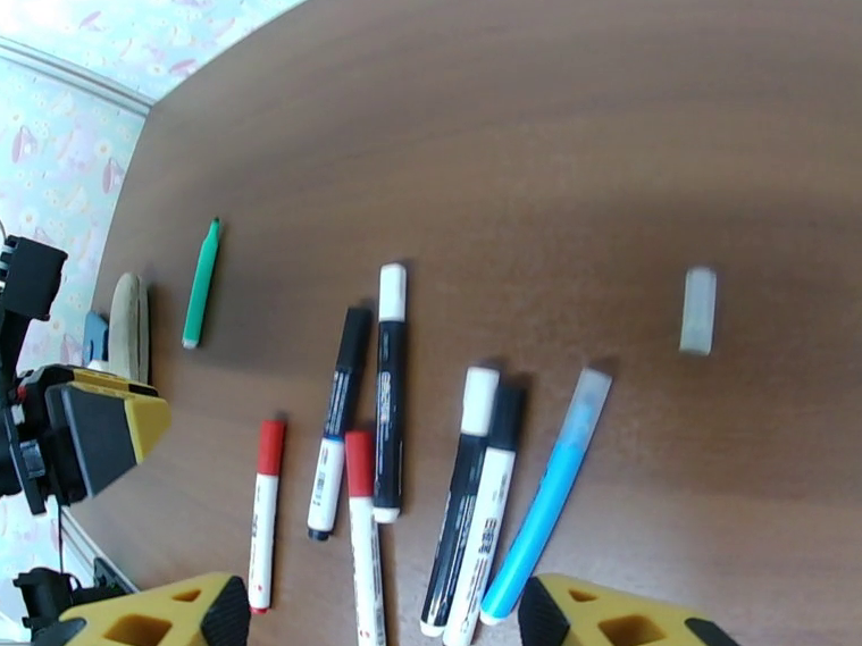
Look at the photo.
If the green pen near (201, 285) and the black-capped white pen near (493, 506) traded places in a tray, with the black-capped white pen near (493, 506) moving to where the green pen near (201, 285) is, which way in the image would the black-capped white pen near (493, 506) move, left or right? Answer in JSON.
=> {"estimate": "left"}
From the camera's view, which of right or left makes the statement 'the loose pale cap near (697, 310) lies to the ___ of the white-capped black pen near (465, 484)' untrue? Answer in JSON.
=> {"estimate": "left"}
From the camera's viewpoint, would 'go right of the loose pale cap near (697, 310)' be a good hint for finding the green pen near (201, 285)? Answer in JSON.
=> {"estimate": "no"}
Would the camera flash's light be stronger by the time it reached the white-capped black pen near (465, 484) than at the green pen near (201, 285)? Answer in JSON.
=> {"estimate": "yes"}
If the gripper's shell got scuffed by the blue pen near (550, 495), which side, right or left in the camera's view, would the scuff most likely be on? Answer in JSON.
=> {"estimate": "right"}
